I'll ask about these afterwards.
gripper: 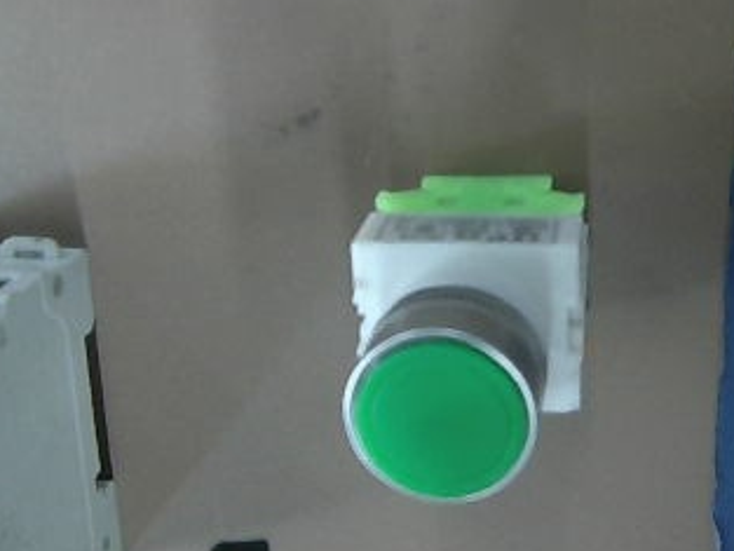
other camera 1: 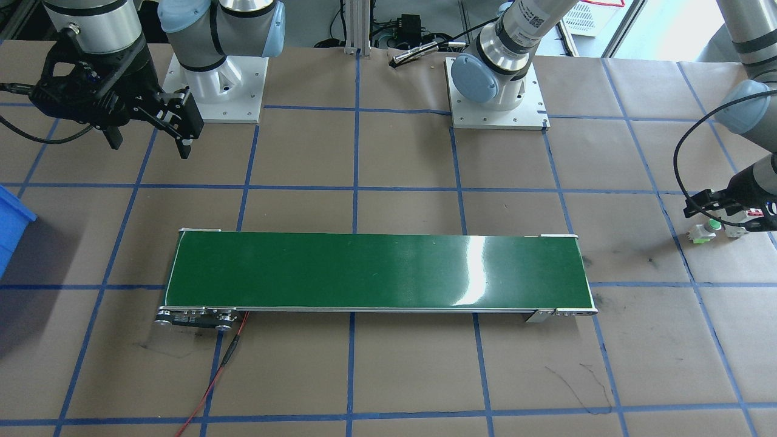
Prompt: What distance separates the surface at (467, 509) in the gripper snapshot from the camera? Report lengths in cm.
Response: 23.2

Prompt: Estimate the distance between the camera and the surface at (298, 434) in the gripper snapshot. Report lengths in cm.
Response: 23.3

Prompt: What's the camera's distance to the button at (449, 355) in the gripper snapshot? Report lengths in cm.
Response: 14.9

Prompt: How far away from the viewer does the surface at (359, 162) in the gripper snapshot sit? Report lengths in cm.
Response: 20.6

